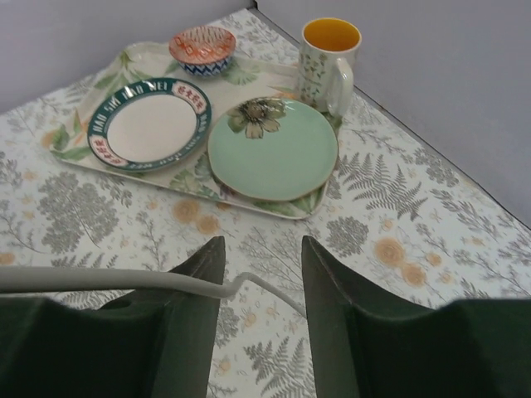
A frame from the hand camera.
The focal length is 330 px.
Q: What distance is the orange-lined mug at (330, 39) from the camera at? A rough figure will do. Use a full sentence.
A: The camera sees the orange-lined mug at (330, 39) at a depth of 51 cm.
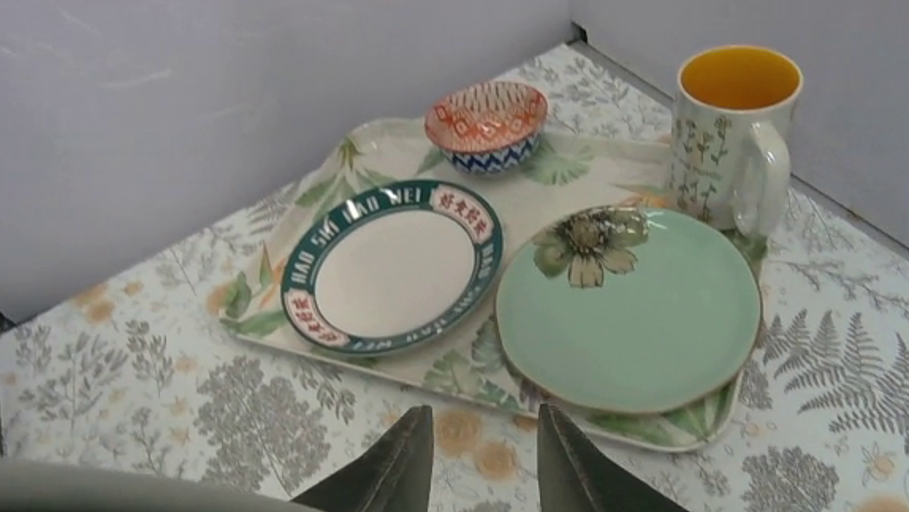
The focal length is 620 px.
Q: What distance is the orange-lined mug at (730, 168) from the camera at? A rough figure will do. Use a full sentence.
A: The camera sees the orange-lined mug at (730, 168) at a depth of 47 cm.
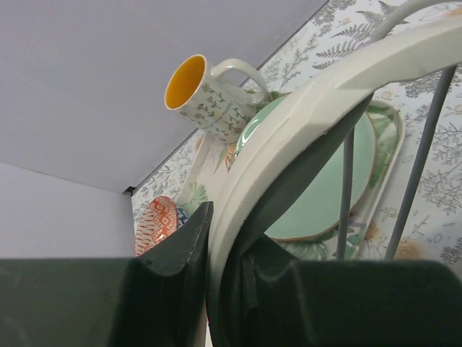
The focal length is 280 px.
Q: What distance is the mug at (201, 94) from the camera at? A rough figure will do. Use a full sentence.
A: The camera sees the mug at (201, 94) at a depth of 37 cm.
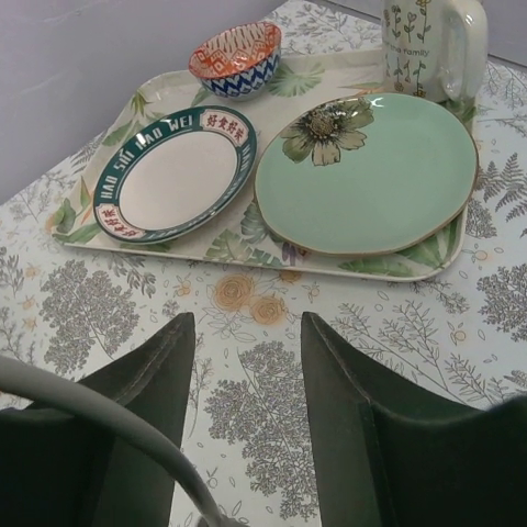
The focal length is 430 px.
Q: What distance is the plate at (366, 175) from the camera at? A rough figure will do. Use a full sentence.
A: The camera sees the plate at (366, 175) at a depth of 40 cm.
